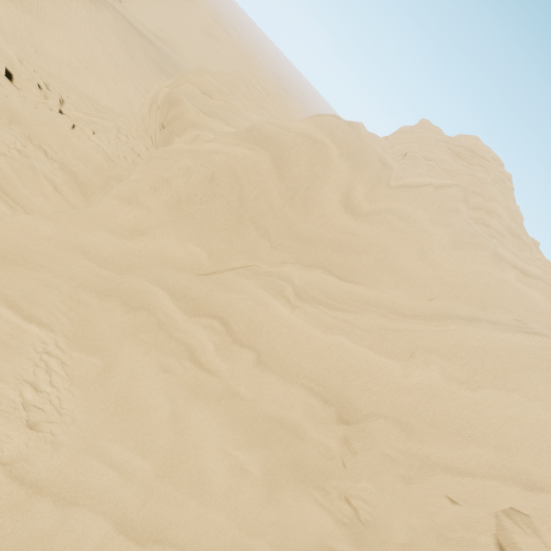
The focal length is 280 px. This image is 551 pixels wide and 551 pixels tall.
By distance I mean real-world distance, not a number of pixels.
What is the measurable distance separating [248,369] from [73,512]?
13.0 feet

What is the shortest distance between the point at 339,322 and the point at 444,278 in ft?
12.0

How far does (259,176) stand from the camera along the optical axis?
7.47 metres

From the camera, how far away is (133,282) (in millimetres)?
6801

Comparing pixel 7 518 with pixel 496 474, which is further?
pixel 496 474

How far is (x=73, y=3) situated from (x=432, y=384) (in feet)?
204

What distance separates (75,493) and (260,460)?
3.61 metres

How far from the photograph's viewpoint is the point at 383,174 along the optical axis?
8.03 metres

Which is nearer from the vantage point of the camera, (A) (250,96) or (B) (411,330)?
(B) (411,330)

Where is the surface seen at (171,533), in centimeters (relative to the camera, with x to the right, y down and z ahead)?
(-210, 522, 558)

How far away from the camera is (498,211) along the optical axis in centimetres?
1348

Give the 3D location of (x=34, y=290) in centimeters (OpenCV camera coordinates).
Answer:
(-557, 35, 635)

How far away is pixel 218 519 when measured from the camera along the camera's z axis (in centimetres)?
595

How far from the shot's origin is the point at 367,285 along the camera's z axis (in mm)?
8062

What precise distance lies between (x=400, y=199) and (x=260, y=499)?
8649 millimetres

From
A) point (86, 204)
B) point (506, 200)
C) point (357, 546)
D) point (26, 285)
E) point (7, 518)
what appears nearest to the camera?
point (7, 518)

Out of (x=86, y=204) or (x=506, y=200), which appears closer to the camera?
(x=86, y=204)

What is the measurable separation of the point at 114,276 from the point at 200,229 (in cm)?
247

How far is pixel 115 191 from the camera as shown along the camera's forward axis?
767 centimetres

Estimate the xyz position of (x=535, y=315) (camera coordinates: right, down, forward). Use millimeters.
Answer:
(7313, 1128, 7762)

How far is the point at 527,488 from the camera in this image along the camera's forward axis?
250 inches

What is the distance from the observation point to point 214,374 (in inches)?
257

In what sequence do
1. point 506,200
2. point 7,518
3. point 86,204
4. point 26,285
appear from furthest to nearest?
point 506,200 → point 86,204 → point 26,285 → point 7,518
